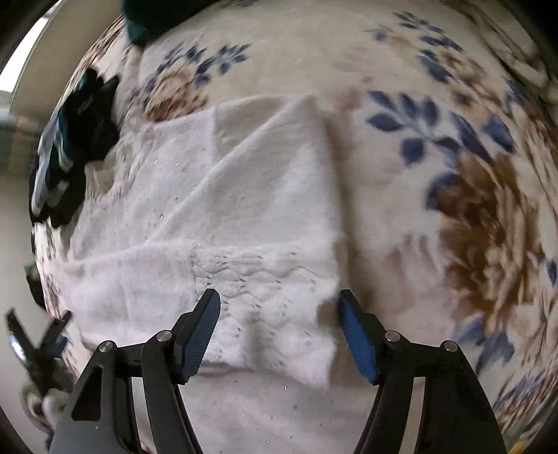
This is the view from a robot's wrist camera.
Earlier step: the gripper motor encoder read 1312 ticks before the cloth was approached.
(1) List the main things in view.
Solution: pale cloth, floral-patterned fabric, dark folded fabric, black gripper fingers
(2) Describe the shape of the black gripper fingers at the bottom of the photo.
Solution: angular, tapering to rounded tips
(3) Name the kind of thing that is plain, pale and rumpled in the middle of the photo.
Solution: a piece of cloth or clothing
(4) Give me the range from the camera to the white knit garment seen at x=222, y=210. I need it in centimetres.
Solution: 16.2 cm
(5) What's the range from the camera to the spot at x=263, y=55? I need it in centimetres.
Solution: 18.3 cm
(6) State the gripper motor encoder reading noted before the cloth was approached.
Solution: 1312 ticks
